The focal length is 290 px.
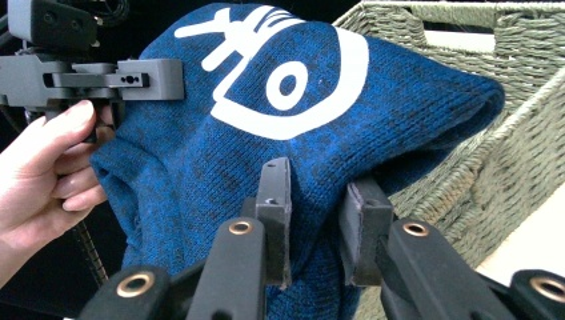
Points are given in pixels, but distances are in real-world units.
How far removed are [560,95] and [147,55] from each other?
10.38 inches

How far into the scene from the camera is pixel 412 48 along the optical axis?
352 millimetres

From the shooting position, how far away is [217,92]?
0.561 ft

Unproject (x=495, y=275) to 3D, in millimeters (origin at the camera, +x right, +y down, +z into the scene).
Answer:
(163, 89, 220)

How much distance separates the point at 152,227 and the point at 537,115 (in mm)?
233

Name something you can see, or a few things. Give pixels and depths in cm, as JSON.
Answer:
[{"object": "cloth", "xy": [293, 100], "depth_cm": 11.9}, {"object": "basket", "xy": [493, 134], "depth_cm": 16.4}]

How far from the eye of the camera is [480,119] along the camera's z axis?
0.09 meters

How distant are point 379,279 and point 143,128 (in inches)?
6.87

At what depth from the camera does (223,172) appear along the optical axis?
0.399 ft

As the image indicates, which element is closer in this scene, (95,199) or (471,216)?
(471,216)

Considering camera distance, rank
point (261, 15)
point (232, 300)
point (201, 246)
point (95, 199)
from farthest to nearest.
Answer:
point (95, 199)
point (261, 15)
point (201, 246)
point (232, 300)

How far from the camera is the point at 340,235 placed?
3.49 inches

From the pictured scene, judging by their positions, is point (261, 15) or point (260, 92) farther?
point (261, 15)

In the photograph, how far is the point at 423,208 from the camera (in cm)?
15.7

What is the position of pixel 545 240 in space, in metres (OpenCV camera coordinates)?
(0.201, 0.062, 0.220)

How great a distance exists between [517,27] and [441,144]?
9.27 inches

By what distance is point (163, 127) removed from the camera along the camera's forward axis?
189 millimetres

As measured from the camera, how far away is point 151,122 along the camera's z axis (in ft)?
0.63
